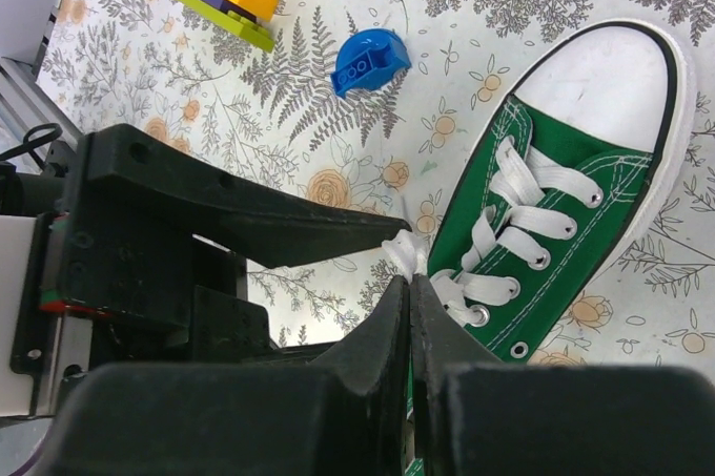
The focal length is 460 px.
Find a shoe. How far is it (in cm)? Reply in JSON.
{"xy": [568, 179], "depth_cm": 18.8}
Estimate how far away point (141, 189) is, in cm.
14.8
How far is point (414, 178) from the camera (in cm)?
28.5
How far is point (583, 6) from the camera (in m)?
0.240
